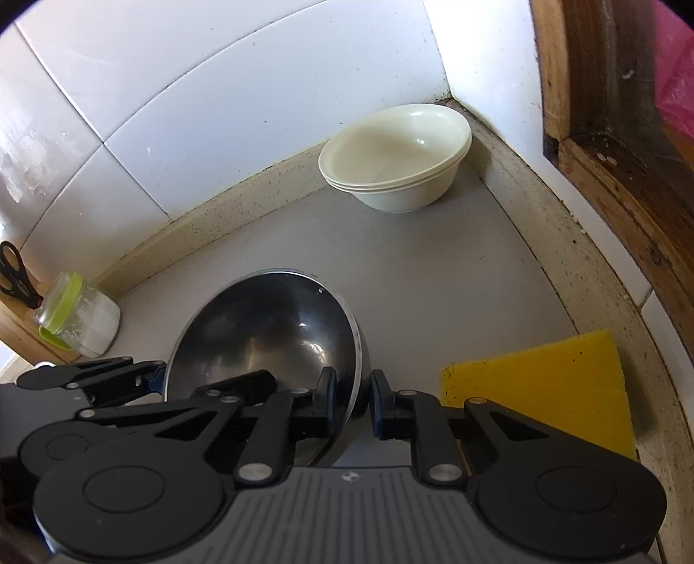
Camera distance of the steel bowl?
17.6 centimeters
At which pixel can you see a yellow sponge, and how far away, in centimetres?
(538, 391), 10.1 centimeters
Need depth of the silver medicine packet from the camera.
not in this picture
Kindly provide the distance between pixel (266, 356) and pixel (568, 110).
20.3 centimeters
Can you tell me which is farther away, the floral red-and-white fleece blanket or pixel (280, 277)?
can't see any floral red-and-white fleece blanket
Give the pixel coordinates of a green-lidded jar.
(78, 320)
